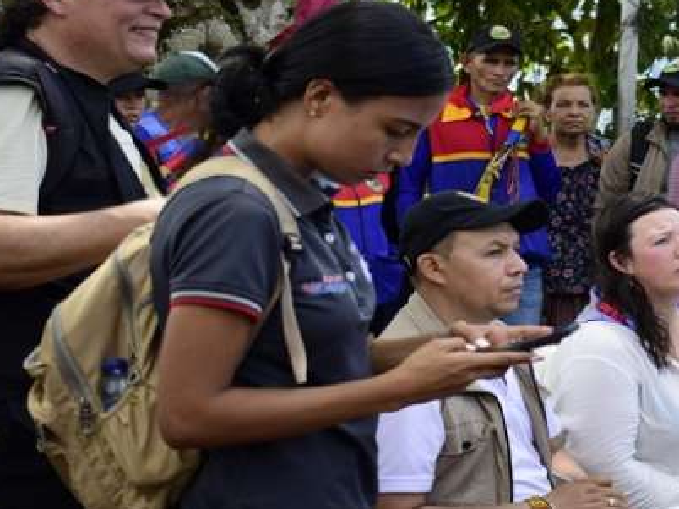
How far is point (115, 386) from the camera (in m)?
2.23
